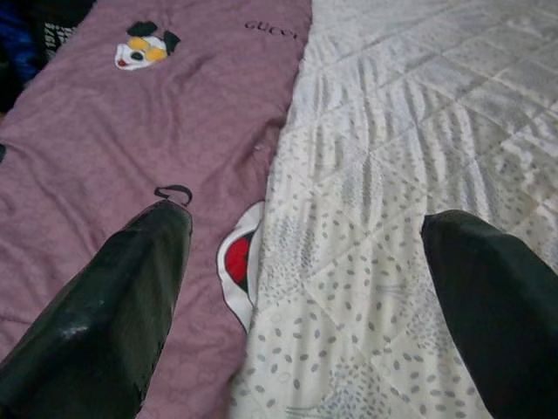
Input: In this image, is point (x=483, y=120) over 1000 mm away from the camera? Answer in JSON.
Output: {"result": false}
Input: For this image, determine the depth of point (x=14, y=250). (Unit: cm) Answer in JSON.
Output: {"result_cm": 36.0}
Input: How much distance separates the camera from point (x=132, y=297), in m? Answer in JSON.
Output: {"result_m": 0.063}
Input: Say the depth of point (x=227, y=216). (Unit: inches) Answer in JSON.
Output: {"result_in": 14.9}
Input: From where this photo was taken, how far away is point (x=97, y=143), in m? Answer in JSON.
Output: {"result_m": 0.458}
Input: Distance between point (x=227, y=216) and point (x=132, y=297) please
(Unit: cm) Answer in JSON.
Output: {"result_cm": 31.8}
